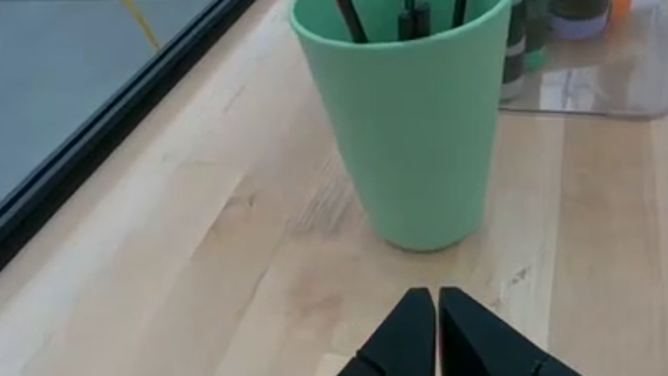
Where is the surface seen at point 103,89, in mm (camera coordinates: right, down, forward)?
(-938, -403, 2313)

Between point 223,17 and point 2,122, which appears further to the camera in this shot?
point 2,122

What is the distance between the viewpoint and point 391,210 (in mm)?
254

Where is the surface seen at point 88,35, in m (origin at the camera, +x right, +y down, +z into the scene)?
(-1.181, -0.734, 2.748)

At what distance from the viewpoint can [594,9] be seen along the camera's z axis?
29.2cm

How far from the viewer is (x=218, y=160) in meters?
0.368

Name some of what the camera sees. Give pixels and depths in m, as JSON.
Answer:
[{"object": "green cup", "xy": [409, 90], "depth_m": 0.196}]

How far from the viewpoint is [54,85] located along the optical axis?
2.419 metres

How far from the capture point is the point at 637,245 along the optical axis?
24.9 centimetres

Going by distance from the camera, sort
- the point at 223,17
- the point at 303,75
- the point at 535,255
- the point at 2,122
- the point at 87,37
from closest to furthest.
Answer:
1. the point at 535,255
2. the point at 303,75
3. the point at 223,17
4. the point at 2,122
5. the point at 87,37

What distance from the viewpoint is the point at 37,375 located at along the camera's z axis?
27.0cm

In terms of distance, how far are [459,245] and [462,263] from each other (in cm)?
1.2

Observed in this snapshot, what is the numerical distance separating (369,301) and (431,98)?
0.353ft

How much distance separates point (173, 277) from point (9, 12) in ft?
11.379

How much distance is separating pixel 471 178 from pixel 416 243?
0.045m

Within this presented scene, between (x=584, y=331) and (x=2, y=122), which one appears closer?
(x=584, y=331)

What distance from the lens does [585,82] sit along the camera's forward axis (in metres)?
0.322

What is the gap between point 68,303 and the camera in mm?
300
